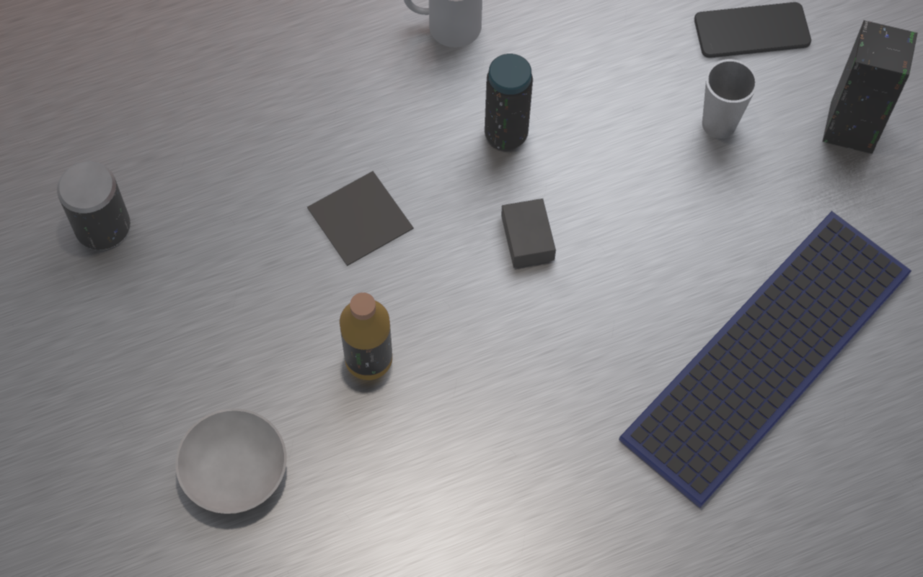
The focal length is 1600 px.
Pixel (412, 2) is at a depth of 2.22m.
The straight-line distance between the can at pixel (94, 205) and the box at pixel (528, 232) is 0.55m.
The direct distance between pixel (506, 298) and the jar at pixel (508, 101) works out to 0.25m.
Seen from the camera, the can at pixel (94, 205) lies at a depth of 1.99m.
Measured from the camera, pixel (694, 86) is 2.21m away.
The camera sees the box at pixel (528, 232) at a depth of 2.07m.
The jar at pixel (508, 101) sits 2.04m from the camera.
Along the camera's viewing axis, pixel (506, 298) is 2.06m out.
